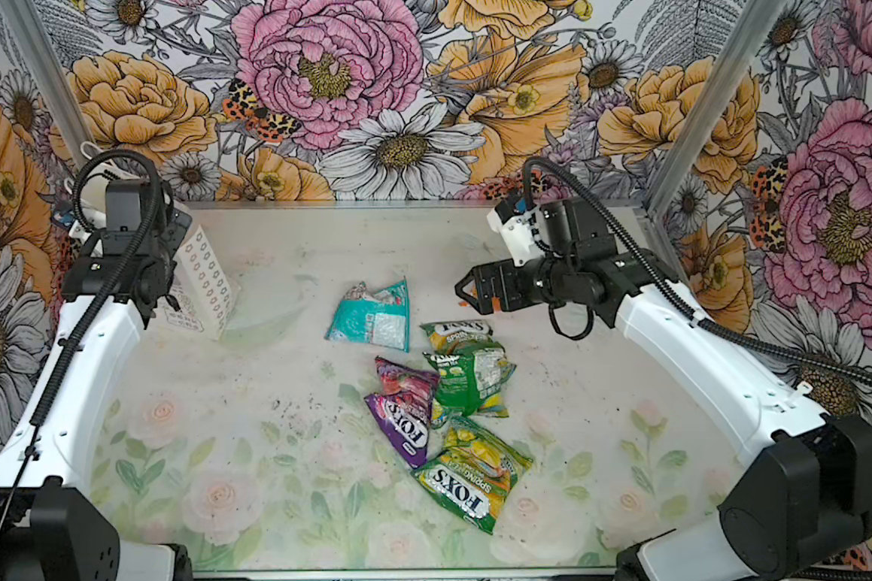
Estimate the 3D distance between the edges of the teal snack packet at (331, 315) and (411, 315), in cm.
14.4
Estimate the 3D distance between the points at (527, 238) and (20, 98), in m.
0.85
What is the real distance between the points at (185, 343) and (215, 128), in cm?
42.5
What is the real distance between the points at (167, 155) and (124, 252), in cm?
69.2
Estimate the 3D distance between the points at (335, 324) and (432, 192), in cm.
41.1
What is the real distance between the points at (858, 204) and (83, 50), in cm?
122.0
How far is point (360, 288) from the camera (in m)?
1.03
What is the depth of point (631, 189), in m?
1.26
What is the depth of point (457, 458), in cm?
85.8
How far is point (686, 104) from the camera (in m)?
1.09
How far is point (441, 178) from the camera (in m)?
1.23
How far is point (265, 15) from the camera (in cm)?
95.5
